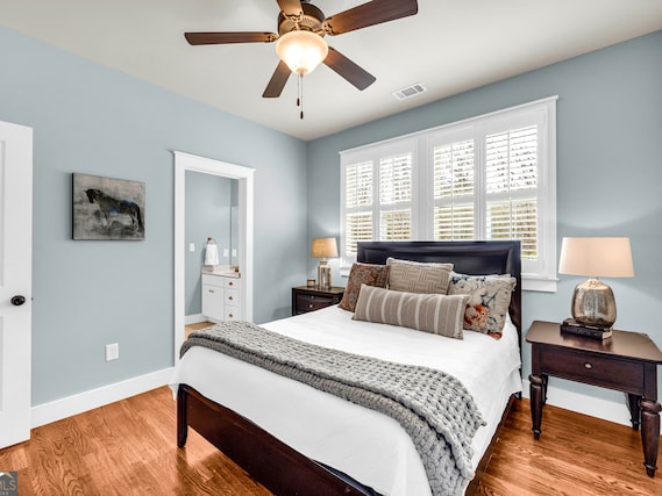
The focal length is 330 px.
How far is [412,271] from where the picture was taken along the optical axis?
9.03 ft

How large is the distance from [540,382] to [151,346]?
309 centimetres

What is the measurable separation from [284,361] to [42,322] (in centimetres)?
199

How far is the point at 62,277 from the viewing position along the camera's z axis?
94.8 inches

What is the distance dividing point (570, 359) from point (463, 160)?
1.84 meters

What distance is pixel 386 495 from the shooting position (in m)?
1.13

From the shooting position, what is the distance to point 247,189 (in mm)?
3792

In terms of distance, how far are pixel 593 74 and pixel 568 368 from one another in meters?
2.15

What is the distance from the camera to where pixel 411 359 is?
1753 millimetres

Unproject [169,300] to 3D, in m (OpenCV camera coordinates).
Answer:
(-1.54, 0.49, 3.08)

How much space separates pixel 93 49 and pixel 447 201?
319cm

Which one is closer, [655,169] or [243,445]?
[243,445]

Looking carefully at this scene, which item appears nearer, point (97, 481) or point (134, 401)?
point (97, 481)

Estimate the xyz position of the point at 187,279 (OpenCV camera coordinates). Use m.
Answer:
(-2.32, 0.51, 5.27)

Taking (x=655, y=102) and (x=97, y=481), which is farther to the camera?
(x=655, y=102)

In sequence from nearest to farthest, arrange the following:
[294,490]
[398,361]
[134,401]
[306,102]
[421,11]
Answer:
[294,490] < [398,361] < [421,11] < [134,401] < [306,102]

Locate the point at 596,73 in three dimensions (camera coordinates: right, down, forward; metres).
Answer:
(1.97, -1.30, 2.58)

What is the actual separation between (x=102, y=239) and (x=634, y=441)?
13.3ft

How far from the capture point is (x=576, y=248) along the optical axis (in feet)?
7.39

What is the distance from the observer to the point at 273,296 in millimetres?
4145

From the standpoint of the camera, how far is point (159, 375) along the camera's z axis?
3007 millimetres

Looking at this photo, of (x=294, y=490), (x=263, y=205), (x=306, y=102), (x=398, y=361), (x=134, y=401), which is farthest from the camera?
(x=263, y=205)

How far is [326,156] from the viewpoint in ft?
14.3
